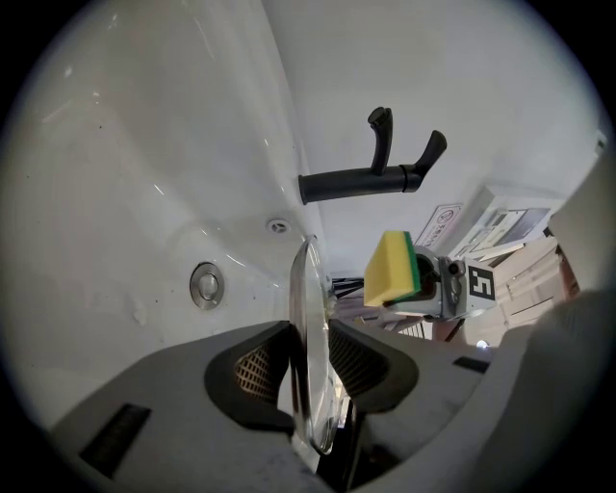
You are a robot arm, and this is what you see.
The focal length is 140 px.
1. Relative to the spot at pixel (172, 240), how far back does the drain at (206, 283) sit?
Around 0.041 m, I think.
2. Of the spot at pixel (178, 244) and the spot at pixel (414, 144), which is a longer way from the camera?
The spot at pixel (414, 144) is further.
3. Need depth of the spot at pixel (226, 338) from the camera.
It's roughly 0.061 m from the lens.
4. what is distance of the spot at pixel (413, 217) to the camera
0.387 m or so.
